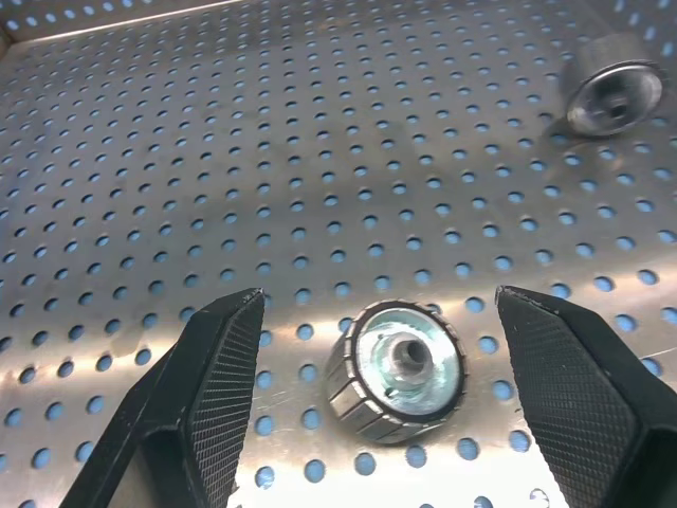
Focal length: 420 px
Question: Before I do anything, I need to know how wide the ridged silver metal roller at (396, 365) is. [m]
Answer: 0.045 meters

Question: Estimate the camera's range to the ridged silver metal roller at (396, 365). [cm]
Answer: 14.9 centimeters

